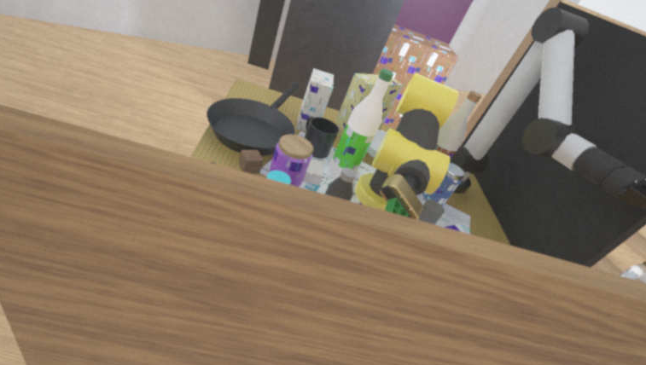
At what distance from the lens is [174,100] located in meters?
2.371

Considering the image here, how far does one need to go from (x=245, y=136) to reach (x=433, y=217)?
1.749 ft

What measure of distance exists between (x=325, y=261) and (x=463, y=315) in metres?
0.124

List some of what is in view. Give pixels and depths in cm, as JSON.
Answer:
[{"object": "jar", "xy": [293, 158], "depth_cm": 78.4}, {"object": "box", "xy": [315, 97], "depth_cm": 100.3}, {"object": "mug", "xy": [320, 138], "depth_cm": 94.5}, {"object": "pan", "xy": [250, 123], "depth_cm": 100.3}]

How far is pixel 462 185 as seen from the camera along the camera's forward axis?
106.6cm

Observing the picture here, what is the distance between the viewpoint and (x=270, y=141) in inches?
38.10

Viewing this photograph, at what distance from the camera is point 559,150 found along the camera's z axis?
71.8cm

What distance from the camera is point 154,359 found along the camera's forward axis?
34.3 cm

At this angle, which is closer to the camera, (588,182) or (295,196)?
(295,196)

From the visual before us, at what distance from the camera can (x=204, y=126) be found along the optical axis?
2252 millimetres

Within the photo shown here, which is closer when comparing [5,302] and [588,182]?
[5,302]

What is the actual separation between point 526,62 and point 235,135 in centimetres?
76.0

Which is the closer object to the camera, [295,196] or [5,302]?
[295,196]

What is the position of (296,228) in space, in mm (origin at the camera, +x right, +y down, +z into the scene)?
(-17, 29, 223)

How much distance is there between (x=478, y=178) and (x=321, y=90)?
0.615 metres

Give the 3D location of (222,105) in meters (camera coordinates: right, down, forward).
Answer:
(-0.284, -0.217, 0.971)

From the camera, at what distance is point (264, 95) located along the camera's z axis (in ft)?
3.846

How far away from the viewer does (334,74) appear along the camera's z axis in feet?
6.617
